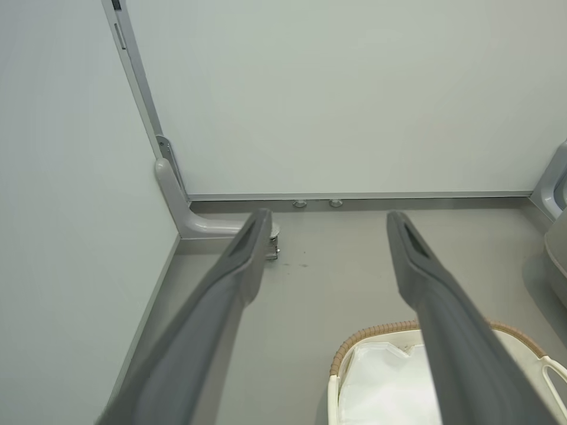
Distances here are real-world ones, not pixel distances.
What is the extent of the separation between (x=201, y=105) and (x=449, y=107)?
51.5cm

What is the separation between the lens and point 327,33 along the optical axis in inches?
19.40

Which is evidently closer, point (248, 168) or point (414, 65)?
point (414, 65)

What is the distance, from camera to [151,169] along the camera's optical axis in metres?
0.526

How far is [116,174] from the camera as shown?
431mm

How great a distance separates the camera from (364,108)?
22.77 inches

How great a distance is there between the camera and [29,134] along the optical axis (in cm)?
29.2

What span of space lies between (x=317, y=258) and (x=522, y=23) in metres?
0.624

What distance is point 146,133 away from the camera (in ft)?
1.658

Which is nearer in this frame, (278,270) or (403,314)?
(403,314)

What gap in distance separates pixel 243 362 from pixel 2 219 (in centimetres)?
39.5

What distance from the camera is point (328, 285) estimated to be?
62.1cm

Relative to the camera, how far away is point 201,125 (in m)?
0.619

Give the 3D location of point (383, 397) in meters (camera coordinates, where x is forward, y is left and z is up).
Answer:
(0.401, -0.143, -0.265)

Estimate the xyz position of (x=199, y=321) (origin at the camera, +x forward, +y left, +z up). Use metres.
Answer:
(0.070, 0.019, -0.025)

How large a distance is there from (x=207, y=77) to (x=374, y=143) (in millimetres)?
370

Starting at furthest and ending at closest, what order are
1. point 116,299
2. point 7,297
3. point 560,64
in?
point 560,64 > point 116,299 > point 7,297

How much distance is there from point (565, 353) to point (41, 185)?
0.834m

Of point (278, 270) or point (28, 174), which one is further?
point (278, 270)

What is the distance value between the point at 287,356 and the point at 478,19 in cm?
69.5

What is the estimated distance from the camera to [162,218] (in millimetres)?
568

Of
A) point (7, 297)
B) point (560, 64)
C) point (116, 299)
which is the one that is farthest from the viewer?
point (560, 64)

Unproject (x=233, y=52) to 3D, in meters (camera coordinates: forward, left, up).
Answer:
(0.521, 0.088, 0.288)
